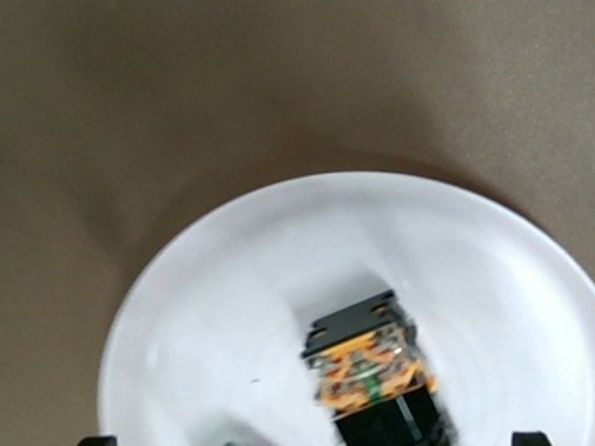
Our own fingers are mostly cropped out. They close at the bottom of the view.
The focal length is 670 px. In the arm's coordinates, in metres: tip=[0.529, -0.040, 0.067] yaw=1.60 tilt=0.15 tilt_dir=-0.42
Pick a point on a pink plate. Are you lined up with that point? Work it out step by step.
Pink plate: at (235, 285)
Where the gripper would land: (332, 359)
Error right in the picture ≈ -0.035 m
Error up in the picture ≈ 0.016 m
Picture right, in the arm's axes = (cos(yaw), sin(yaw)) = (cos(1.60), sin(1.60)) = (-0.029, 1.000)
Picture up, in the arm's axes = (-sin(yaw), cos(yaw)) = (-1.000, -0.029)
Move = error right * picture right + error up * picture up = -0.035 * (-0.029, 1.000) + 0.016 * (-1.000, -0.029) = (-0.015, -0.035) m
Target = tip + move = (0.529, -0.040) + (-0.015, -0.035) = (0.514, -0.075) m
Length of the move = sqrt((-0.015)^2 + (-0.035)^2) = 0.038 m
Lined up (within 0.02 m)? 0.038 >= 0.02, so no
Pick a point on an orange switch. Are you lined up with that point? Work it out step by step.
Orange switch: at (381, 393)
Where the gripper would land: (332, 359)
Error right in the picture ≈ 0.016 m
Error up in the picture ≈ -0.010 m
Picture right, in the arm's axes = (cos(yaw), sin(yaw)) = (cos(1.60), sin(1.60)) = (-0.029, 1.000)
Picture up, in the arm's axes = (-sin(yaw), cos(yaw)) = (-1.000, -0.029)
Move = error right * picture right + error up * picture up = 0.016 * (-0.029, 1.000) + (-0.010) * (-1.000, -0.029) = (0.010, 0.016) m
Target = tip + move = (0.529, -0.040) + (0.010, 0.016) = (0.539, -0.024) m
Length of the move = sqrt(0.010^2 + 0.016^2) = 0.019 m
Lined up (within 0.02 m)? 0.019 < 0.02, so yes
